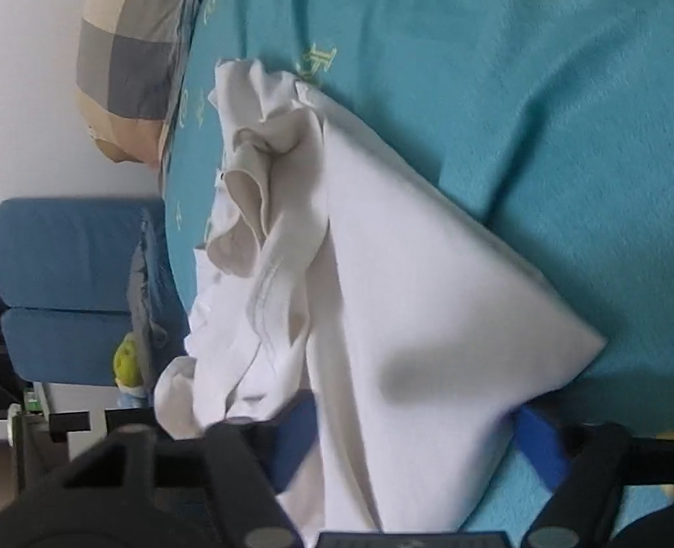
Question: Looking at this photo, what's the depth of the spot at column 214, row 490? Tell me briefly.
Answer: That's 0.071m.

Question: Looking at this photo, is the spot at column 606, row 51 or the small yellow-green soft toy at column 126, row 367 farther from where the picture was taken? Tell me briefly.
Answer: Looks like the small yellow-green soft toy at column 126, row 367.

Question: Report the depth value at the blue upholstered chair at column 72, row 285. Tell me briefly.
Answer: I'd say 1.355m.

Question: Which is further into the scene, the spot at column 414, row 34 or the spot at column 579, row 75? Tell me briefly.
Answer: My answer is the spot at column 414, row 34.

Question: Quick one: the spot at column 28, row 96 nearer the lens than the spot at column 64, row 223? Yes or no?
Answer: Yes.

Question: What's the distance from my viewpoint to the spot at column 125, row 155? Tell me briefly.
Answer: About 1.075m.

